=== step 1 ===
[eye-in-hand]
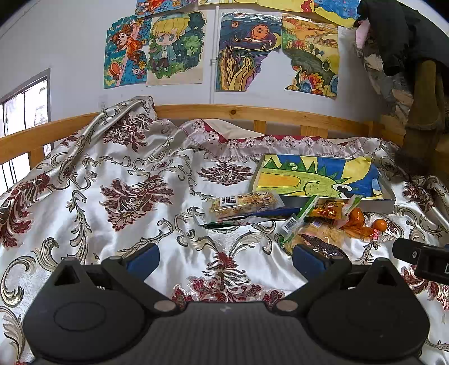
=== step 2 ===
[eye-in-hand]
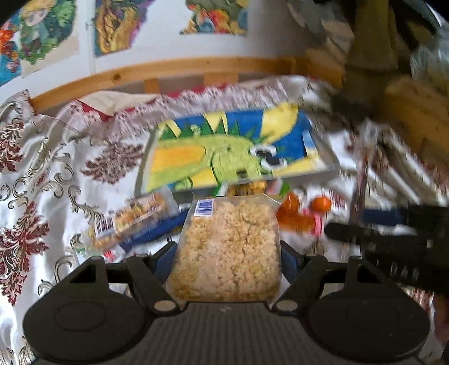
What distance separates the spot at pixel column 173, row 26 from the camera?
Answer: Approximately 49.1 centimetres
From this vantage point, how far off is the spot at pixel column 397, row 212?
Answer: Approximately 14.6 centimetres
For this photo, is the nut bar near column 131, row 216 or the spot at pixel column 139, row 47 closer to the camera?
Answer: The nut bar near column 131, row 216
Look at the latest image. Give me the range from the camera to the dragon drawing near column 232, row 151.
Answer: Approximately 41.8 centimetres
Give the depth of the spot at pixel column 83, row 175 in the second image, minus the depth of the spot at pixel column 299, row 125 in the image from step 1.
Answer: -36.3 centimetres
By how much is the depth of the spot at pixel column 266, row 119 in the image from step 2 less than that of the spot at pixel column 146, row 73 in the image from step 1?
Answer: 27.4 centimetres
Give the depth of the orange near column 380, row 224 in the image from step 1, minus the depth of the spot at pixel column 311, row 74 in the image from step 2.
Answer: -27.3 centimetres
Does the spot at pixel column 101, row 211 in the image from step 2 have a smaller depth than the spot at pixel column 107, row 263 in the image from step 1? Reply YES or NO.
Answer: NO
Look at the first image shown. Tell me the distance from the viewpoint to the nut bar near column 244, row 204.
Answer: Approximately 38.0 centimetres
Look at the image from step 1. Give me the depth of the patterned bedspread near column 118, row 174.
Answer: Approximately 43.6 centimetres
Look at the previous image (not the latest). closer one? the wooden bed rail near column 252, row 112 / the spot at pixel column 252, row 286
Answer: The spot at pixel column 252, row 286
